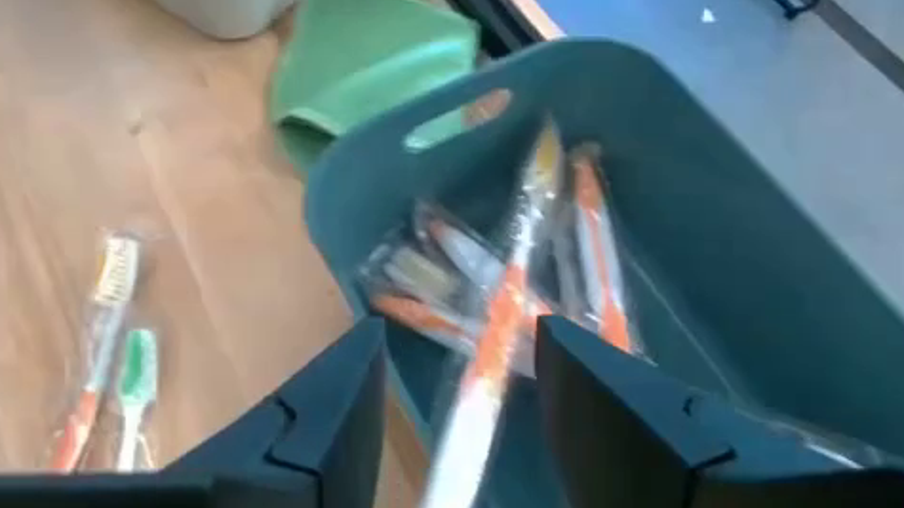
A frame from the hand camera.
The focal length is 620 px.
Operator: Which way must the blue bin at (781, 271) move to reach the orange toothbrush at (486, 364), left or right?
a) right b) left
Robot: b)
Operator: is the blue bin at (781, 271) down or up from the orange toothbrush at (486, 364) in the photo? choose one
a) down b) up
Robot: b)
